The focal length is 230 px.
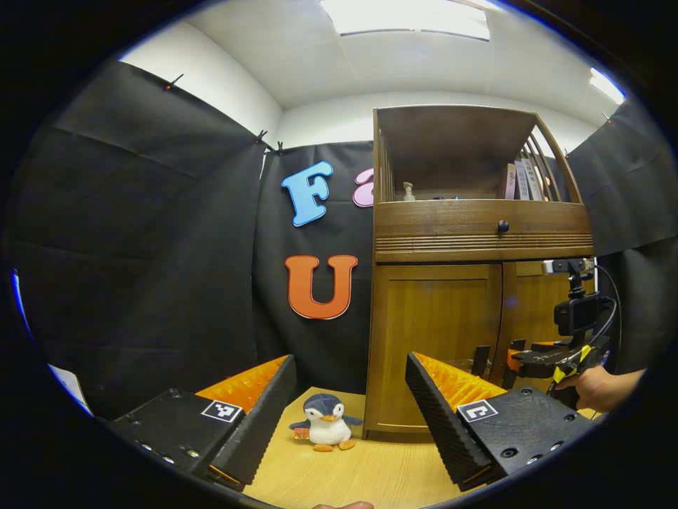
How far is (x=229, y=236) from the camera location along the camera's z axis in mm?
855

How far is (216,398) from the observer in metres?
0.07

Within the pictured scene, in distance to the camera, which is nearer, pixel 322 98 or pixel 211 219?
pixel 211 219

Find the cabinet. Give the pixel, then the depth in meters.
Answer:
(472, 240), 0.424 meters

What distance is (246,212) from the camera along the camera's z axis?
3.088 feet

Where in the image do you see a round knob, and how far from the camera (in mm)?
[503, 226], 394 mm

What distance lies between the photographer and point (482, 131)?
0.62 metres

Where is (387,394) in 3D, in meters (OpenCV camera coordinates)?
(0.109, 0.389, 0.443)

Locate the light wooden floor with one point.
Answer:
[345,474]

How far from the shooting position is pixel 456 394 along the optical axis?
0.08 metres

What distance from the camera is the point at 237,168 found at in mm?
903

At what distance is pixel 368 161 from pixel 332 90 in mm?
1492

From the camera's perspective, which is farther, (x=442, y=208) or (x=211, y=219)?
(x=211, y=219)

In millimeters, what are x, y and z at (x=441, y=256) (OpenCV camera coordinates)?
(214, 6, 440)

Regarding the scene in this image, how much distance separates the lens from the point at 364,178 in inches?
41.75

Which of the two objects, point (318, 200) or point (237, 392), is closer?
point (237, 392)

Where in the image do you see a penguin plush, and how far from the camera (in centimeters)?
(325,423), 40.7 centimeters

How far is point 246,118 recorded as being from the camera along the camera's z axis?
5.044ft

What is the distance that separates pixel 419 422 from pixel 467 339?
300 millimetres

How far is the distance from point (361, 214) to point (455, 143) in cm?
55.7

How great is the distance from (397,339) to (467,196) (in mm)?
817
